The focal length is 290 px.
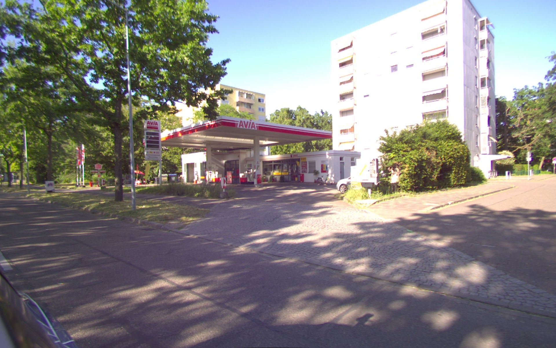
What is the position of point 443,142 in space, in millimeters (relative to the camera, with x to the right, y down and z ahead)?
(10493, -1816, 17871)

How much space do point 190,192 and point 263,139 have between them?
40.1ft

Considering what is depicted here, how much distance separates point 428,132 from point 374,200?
8378mm

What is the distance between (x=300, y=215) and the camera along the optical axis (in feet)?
33.6

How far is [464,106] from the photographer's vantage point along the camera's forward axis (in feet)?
122

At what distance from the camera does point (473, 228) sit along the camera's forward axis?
7142 millimetres

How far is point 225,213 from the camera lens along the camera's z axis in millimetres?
11548

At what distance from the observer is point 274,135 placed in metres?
27.4

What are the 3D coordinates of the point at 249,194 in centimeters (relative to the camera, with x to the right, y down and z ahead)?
(-165, 140, 1939)

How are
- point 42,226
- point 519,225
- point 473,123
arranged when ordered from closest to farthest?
point 519,225 → point 42,226 → point 473,123

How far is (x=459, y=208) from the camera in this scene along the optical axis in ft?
33.7

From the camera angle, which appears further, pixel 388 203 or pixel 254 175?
pixel 254 175

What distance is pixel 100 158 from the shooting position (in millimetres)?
43406

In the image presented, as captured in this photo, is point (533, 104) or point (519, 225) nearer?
point (519, 225)

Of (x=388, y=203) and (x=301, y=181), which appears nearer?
(x=388, y=203)

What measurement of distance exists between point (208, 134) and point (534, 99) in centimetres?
7344

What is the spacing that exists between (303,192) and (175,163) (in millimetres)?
35197

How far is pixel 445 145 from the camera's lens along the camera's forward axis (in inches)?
698

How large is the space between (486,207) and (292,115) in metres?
53.5

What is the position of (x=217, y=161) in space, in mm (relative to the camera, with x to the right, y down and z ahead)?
(-7820, -1553, 40555)

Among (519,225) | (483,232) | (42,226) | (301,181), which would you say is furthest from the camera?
(301,181)

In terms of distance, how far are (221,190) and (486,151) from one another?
44.4m

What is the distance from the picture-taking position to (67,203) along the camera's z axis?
17.5 m
